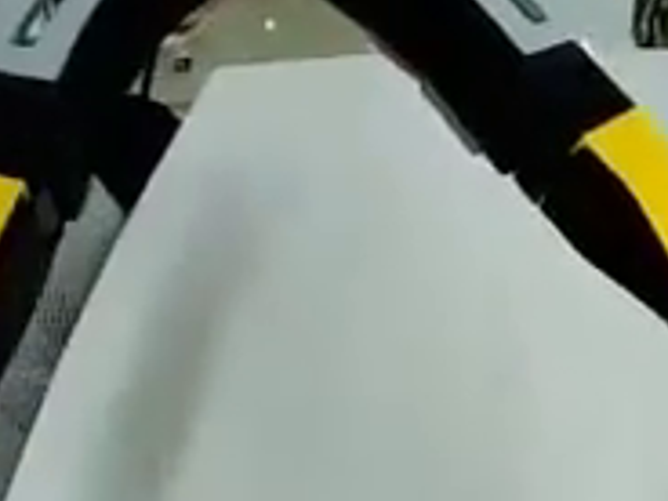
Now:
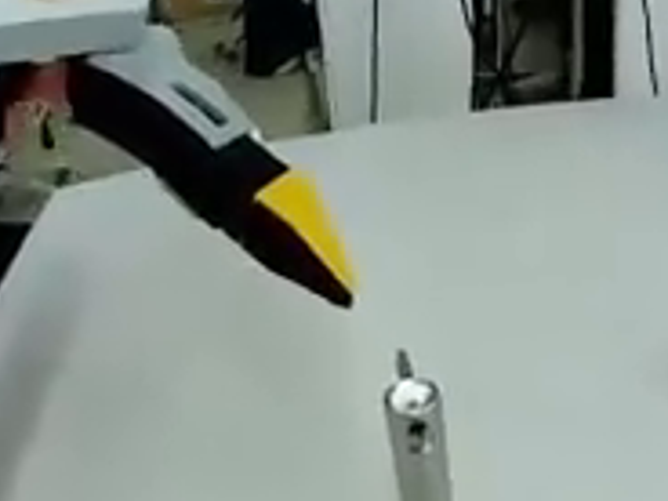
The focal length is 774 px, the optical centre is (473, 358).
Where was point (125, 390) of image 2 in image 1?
[321, 351]
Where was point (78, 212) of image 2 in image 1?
[241, 106]
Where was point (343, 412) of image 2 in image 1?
[600, 424]
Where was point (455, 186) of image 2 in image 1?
out of view
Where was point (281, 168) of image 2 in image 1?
moved
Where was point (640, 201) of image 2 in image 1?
out of view
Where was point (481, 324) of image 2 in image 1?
out of view
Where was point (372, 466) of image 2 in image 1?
out of view
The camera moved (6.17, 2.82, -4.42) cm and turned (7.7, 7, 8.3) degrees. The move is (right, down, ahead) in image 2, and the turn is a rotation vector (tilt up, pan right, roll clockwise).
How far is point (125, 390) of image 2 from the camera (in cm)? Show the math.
In image 1: (321, 351)
Lens distortion: too large to triangulate
Estimated depth ≈ 29.1 cm
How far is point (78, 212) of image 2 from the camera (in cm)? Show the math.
In image 1: (241, 106)
Lens distortion: too large to triangulate
Estimated depth ≈ 44.8 cm
